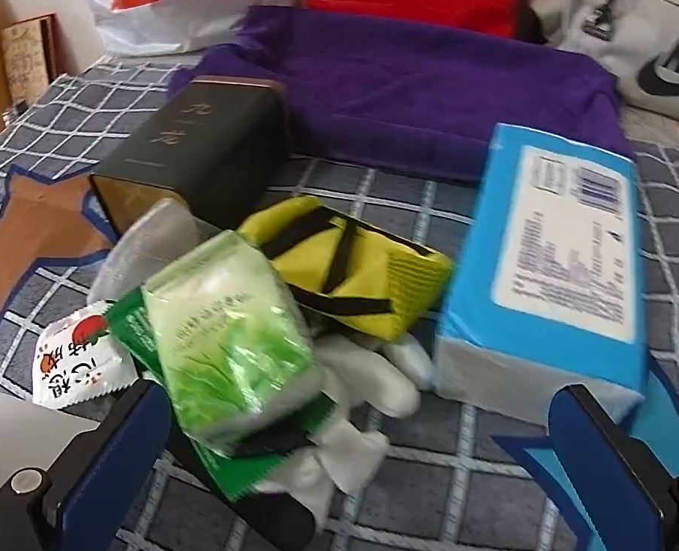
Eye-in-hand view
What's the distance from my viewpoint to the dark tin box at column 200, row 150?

~24 cm

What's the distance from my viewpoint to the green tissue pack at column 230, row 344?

~16 cm

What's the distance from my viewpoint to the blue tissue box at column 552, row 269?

~18 cm

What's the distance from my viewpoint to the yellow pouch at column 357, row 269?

~22 cm

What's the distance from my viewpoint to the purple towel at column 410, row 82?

~39 cm

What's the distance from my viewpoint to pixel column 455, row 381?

~19 cm

